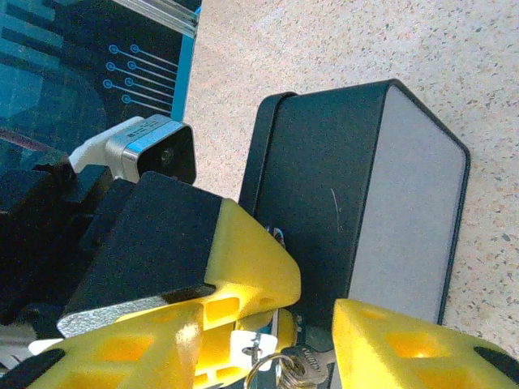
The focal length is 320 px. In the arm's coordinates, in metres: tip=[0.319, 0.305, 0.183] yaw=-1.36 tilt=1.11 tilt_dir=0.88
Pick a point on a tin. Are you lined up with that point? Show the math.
Tin: pixel (357, 186)
Going straight down, the gripper lands at: (483, 306)
Offset right in the picture ≈ 0.007 m, after correcting for the viewing angle (in raw pixels, the point is left of the landing spot)
Offset up in the picture ≈ 0.048 m
Picture right, in the arm's axes = (cos(yaw), sin(yaw)) = (cos(-1.36), sin(-1.36)) = (0.209, -0.978)
Picture up, in the arm's axes = (-sin(yaw), cos(yaw)) = (0.978, 0.209)
Move = offset right * picture right + offset up * picture up = 0.007 * (0.209, -0.978) + 0.048 * (0.978, 0.209) = (0.048, 0.003) m
Goal = tip + move = (0.319, 0.305) + (0.048, 0.003) = (0.367, 0.308) m
Length of the move = sqrt(0.048^2 + 0.003^2) = 0.048 m
Lined up (within 0.02 m)? 0.048 >= 0.02, so no
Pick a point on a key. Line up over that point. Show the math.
Key: pixel (306, 369)
Going straight down, the gripper lands at: (483, 306)
Offset right in the picture ≈ -0.007 m
Offset up in the picture ≈ -0.018 m
Picture right, in the arm's axes = (cos(yaw), sin(yaw)) = (cos(-1.36), sin(-1.36)) = (0.209, -0.978)
Picture up, in the arm's axes = (-sin(yaw), cos(yaw)) = (0.978, 0.209)
Move = offset right * picture right + offset up * picture up = -0.007 * (0.209, -0.978) + (-0.018) * (0.978, 0.209) = (-0.019, 0.003) m
Goal = tip + move = (0.319, 0.305) + (-0.019, 0.003) = (0.300, 0.308) m
Length of the move = sqrt((-0.019)^2 + 0.003^2) = 0.019 m
Lined up before the move (within 0.02 m)? 0.019 < 0.02, so yes
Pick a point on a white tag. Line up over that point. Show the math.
White tag: pixel (246, 348)
Going straight down, the gripper lands at: (483, 306)
Offset right in the picture ≈ -0.022 m
Offset up in the picture ≈ -0.012 m
Picture right, in the arm's axes = (cos(yaw), sin(yaw)) = (cos(-1.36), sin(-1.36)) = (0.209, -0.978)
Picture up, in the arm's axes = (-sin(yaw), cos(yaw)) = (0.978, 0.209)
Move = offset right * picture right + offset up * picture up = -0.022 * (0.209, -0.978) + (-0.012) * (0.978, 0.209) = (-0.016, 0.019) m
Goal = tip + move = (0.319, 0.305) + (-0.016, 0.019) = (0.303, 0.324) m
Length of the move = sqrt((-0.016)^2 + 0.019^2) = 0.025 m
Lined up before the move (within 0.02 m)? 0.025 >= 0.02, so no
